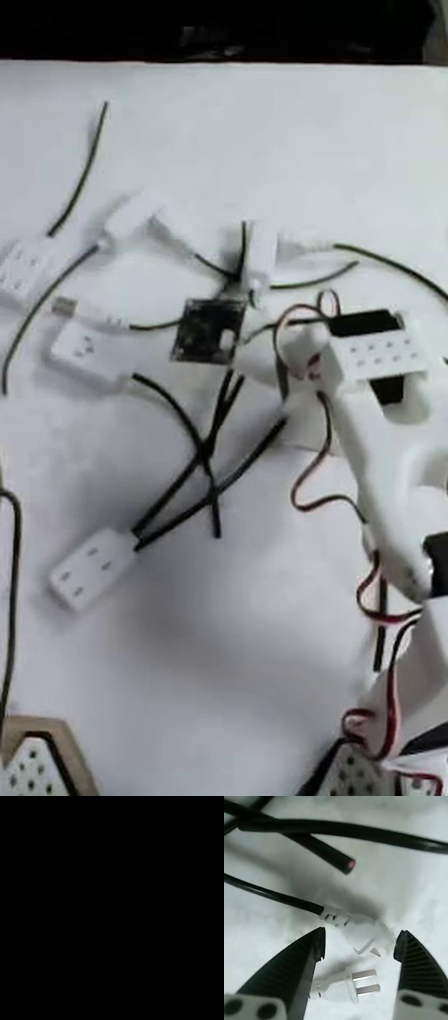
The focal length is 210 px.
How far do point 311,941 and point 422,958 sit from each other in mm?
57

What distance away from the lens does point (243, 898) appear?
0.377 ft

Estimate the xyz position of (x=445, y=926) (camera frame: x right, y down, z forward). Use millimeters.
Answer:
(73, 12, 140)

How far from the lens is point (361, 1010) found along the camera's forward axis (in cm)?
16.1

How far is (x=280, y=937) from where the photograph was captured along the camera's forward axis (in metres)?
0.13

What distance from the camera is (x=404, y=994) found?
0.08 m

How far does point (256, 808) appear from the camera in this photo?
98 millimetres

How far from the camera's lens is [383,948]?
5.49 inches

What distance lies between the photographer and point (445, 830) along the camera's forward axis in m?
0.11

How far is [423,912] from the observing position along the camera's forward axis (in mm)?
133

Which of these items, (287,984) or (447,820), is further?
(447,820)

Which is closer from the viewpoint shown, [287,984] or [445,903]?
[287,984]

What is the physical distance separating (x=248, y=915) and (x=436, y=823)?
114mm

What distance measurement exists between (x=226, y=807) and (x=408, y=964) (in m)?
0.11

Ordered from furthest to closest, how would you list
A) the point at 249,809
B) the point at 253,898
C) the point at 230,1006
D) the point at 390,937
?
1. the point at 390,937
2. the point at 253,898
3. the point at 249,809
4. the point at 230,1006

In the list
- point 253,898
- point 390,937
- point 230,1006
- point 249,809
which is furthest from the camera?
point 390,937

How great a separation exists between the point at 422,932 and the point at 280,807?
0.11m

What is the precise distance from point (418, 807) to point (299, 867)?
0.07m

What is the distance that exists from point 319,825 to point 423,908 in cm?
8.6

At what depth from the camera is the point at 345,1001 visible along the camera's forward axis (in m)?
0.15

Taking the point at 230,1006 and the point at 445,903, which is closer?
the point at 230,1006

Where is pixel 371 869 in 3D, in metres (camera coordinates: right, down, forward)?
(0.020, -0.022, 0.117)

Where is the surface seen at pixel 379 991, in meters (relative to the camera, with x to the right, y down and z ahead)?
(0.031, 0.060, 0.150)
